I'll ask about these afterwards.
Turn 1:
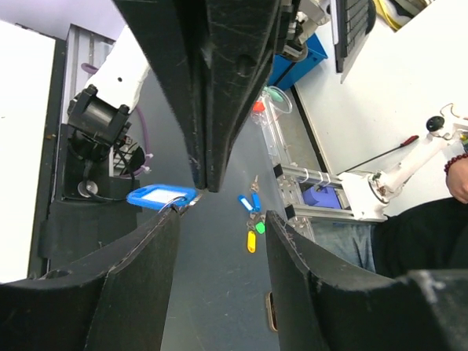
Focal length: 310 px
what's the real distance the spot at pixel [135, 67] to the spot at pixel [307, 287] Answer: About 0.402 m
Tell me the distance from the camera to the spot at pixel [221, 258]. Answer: About 0.585 m
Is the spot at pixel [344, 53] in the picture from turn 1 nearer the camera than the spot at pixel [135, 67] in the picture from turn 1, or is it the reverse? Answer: The spot at pixel [135, 67] in the picture from turn 1
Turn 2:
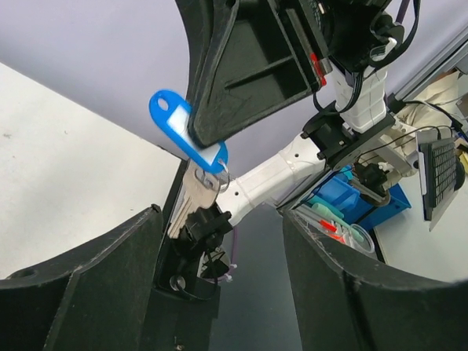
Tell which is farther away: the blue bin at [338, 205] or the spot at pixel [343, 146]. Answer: The blue bin at [338, 205]
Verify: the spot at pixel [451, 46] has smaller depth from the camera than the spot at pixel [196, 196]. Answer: No
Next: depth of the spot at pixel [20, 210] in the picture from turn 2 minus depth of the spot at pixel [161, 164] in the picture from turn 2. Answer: About -0.250 m
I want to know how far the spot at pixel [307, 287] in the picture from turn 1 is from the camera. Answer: About 0.064 m
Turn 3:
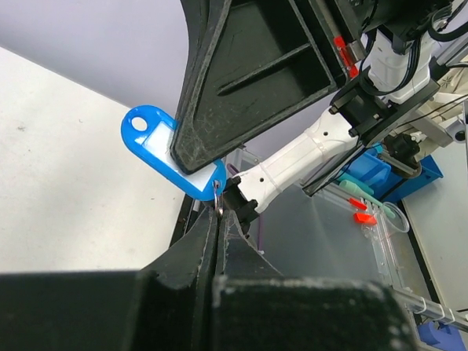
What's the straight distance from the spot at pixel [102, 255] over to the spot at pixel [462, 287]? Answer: About 2.381 m
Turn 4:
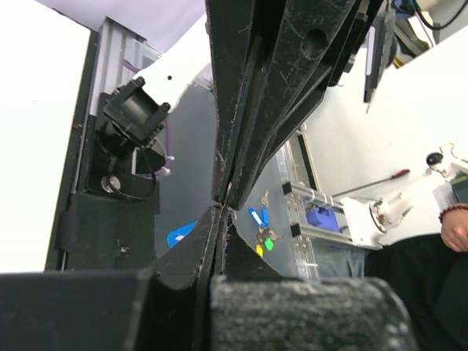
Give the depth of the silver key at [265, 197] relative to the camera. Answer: About 0.755 m
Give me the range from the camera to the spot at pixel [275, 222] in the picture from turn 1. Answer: About 0.120 m
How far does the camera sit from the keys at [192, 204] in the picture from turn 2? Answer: About 0.512 m
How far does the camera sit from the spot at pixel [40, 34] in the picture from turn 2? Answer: About 0.663 m
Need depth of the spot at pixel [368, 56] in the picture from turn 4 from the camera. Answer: About 0.546 m
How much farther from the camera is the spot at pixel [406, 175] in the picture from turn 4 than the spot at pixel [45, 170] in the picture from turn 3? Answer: 1.583 m
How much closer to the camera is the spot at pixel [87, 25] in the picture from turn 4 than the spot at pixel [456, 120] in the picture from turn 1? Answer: 0.110 m
